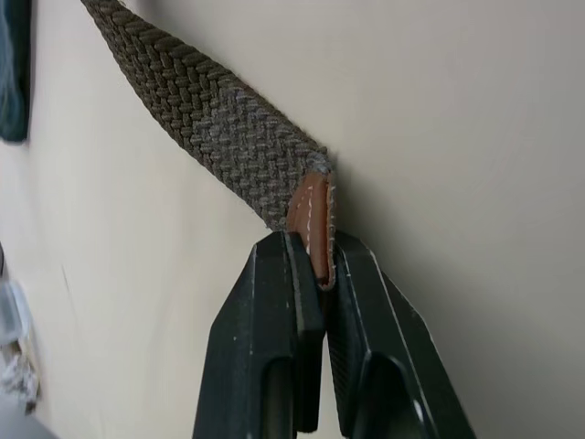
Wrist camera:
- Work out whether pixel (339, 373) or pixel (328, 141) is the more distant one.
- It would be pixel (328, 141).
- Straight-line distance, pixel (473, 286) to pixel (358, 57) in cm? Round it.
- 6cm
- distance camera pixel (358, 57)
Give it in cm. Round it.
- Roughly 9cm from the viewpoint.
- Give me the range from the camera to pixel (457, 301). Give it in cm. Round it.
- Roughly 8cm.
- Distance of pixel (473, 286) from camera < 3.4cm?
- no
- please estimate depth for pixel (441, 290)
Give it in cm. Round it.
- Around 9cm.
